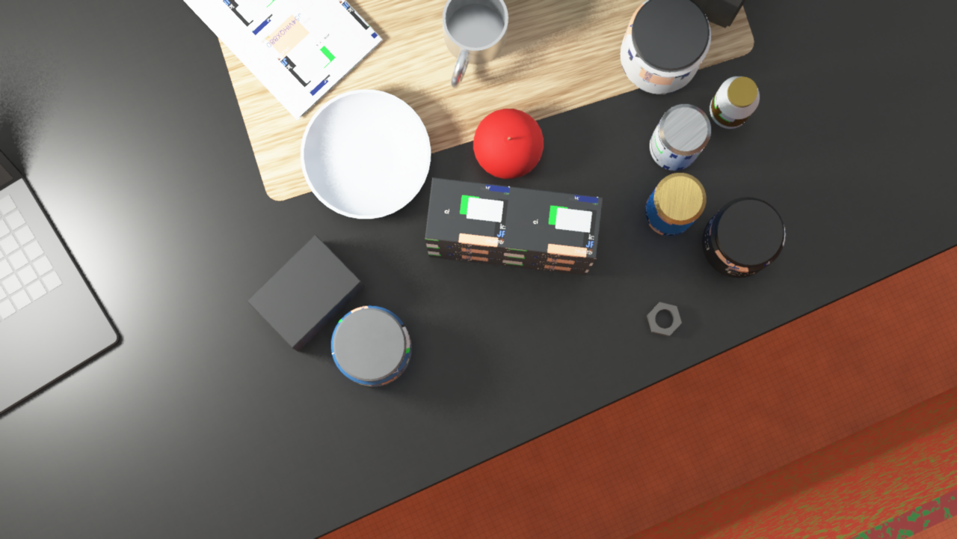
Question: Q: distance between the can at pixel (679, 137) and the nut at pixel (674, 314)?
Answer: 0.21 meters

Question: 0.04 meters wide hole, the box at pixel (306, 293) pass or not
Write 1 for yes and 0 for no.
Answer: 0

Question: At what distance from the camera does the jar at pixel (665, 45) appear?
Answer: 2.38 meters

